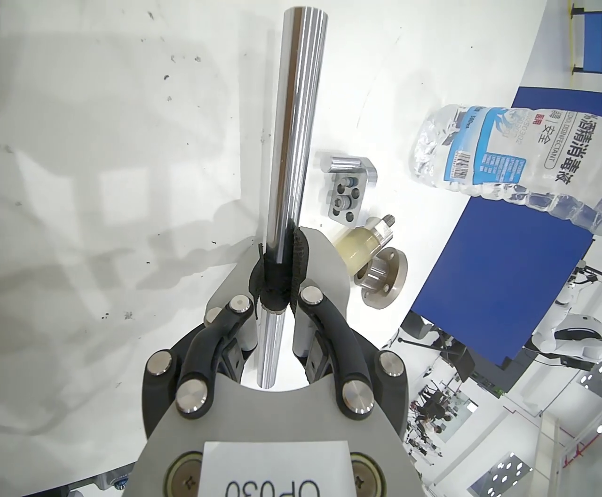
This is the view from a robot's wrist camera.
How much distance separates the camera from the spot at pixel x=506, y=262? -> ~46cm
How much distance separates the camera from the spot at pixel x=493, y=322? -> ~49cm
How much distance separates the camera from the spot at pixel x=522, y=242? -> ~44cm
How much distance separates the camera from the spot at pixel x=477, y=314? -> ~51cm
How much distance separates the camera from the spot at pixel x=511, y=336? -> ~46cm
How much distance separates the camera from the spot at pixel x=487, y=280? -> ~49cm
